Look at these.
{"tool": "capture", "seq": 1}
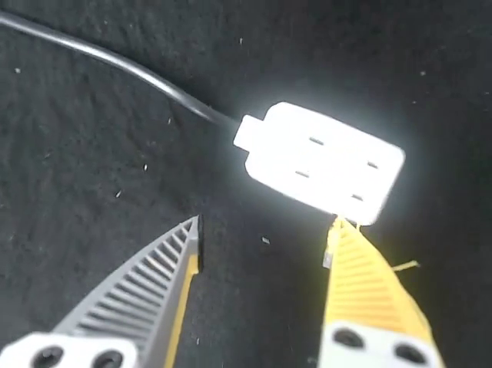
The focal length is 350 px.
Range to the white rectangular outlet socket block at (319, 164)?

13.7 cm

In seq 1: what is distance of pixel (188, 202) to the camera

14.7 cm

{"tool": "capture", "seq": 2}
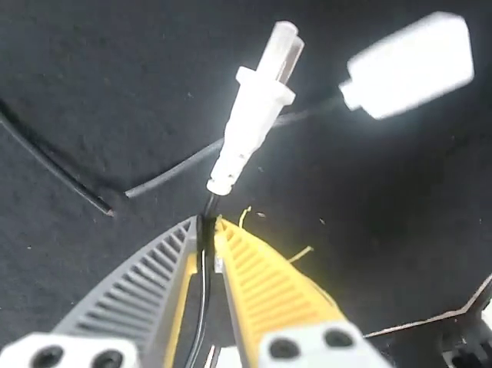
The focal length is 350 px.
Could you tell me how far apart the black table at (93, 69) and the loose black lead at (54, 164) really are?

6.0 cm

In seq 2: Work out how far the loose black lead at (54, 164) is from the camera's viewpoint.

19.6 cm

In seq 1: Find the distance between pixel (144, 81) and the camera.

13.8 cm

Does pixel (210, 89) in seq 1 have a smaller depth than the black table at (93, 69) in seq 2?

yes

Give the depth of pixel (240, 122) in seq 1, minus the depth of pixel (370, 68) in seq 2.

-3.5 cm

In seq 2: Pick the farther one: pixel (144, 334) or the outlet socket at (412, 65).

the outlet socket at (412, 65)

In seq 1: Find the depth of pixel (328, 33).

13.4 cm

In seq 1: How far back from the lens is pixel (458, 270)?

15.1 cm

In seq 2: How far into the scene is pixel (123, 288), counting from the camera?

9.2 cm

